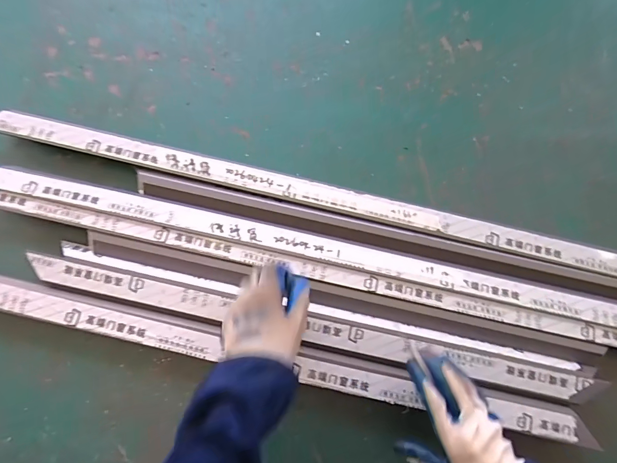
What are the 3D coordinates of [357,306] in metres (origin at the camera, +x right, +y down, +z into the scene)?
(0.069, 0.102, 0.483)

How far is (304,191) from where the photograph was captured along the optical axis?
509 mm

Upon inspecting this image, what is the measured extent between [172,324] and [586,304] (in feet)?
1.822

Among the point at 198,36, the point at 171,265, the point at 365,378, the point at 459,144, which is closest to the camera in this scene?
the point at 365,378

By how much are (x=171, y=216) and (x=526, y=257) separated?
1.640 ft

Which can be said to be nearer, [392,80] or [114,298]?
[114,298]

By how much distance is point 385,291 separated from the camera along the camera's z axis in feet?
1.561

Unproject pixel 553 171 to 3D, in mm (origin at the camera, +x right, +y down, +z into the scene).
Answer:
(403, -98, 569)

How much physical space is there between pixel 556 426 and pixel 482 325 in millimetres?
146

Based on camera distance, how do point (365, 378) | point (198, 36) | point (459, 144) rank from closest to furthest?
point (365, 378), point (459, 144), point (198, 36)

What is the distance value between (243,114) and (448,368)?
46.5cm

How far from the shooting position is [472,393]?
0.392m

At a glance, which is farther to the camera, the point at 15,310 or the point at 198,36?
the point at 198,36

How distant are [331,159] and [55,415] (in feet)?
1.686

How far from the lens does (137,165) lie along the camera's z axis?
0.525m

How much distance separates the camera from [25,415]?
0.480 meters

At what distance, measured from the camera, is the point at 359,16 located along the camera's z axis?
610mm

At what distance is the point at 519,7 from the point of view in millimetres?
587

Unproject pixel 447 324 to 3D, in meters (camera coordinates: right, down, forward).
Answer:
(0.188, 0.125, 0.473)

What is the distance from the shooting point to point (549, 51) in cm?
58.2

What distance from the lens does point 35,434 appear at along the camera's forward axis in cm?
47.1

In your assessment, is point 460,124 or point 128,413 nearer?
point 128,413

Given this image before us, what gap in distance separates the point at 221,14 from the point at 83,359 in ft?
1.895
